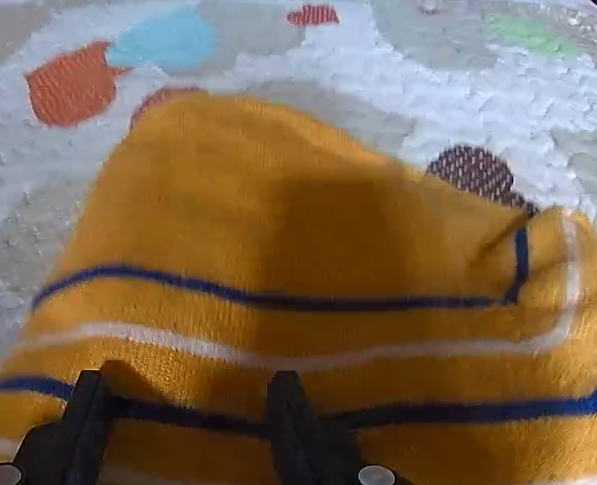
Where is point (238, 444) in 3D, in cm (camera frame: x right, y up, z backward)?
(-1.2, -4.7, -10.6)

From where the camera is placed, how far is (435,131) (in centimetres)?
28.1

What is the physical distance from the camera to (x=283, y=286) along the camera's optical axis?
0.474 feet

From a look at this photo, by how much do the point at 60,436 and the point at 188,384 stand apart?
1.53 inches

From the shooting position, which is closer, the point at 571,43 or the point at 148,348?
the point at 148,348

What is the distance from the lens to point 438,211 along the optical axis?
7.24 inches

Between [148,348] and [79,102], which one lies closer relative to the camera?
[148,348]

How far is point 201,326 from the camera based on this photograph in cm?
12.8

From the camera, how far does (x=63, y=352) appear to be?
4.69 inches

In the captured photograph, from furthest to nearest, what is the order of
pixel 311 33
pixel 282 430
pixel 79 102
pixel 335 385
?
pixel 311 33, pixel 79 102, pixel 335 385, pixel 282 430

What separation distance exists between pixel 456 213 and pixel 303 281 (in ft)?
0.255

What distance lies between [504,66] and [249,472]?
328 mm

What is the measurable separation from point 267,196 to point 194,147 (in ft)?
0.143

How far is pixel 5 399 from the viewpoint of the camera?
111 mm

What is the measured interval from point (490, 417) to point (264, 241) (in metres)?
0.089

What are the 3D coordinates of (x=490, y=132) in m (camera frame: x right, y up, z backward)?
(0.120, 0.066, -0.279)

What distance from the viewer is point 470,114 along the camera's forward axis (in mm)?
290

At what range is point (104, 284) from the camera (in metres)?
0.135

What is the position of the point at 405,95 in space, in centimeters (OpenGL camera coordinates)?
(7.2, 9.4, -30.3)

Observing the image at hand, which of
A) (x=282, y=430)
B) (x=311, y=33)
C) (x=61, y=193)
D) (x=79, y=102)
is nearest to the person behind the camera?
(x=282, y=430)

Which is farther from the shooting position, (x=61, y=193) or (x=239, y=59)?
(x=239, y=59)

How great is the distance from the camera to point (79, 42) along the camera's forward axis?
14.58 inches

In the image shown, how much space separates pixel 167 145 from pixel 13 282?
0.326 ft
